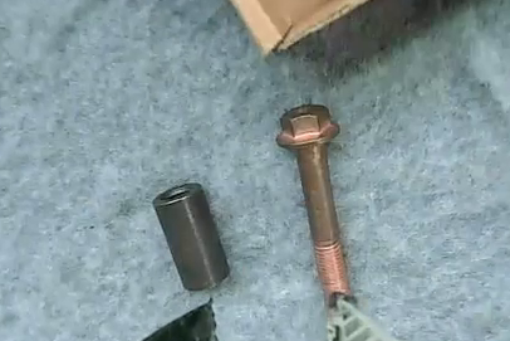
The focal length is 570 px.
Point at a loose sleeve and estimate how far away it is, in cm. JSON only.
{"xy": [191, 235], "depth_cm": 18.8}
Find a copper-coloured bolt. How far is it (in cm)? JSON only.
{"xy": [314, 201], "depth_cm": 18.6}
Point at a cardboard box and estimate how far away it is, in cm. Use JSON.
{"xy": [261, 6], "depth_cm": 14.1}
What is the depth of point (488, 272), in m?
0.20
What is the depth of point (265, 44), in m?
0.14
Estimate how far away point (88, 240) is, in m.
0.21
